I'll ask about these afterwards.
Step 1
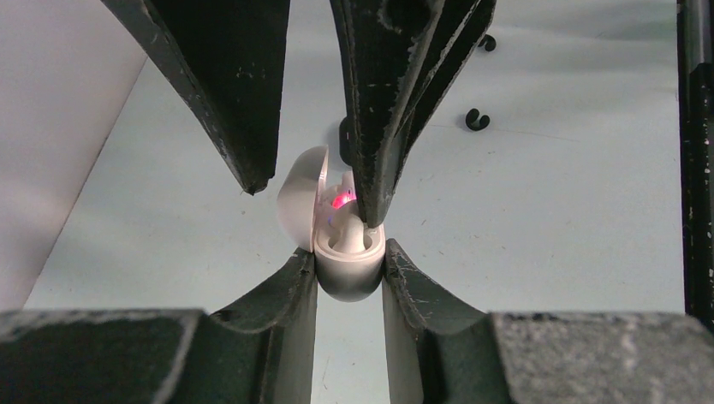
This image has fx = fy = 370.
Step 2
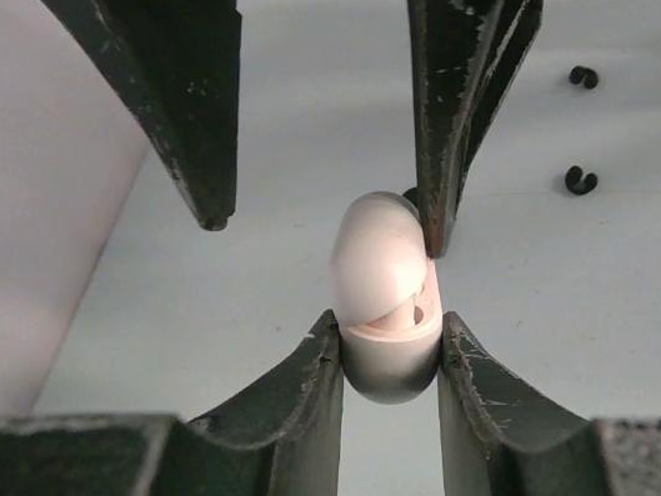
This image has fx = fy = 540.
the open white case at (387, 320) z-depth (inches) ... 5
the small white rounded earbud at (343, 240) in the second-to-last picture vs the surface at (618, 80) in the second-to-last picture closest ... small white rounded earbud at (343, 240) in the second-to-last picture
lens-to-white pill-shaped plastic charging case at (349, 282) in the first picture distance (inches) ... 5
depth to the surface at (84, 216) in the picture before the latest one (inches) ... 19
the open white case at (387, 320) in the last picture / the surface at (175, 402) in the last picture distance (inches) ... 17
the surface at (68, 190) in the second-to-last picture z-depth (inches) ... 19
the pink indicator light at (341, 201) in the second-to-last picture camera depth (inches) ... 5
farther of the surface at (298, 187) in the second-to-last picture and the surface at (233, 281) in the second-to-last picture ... surface at (233, 281) in the second-to-last picture
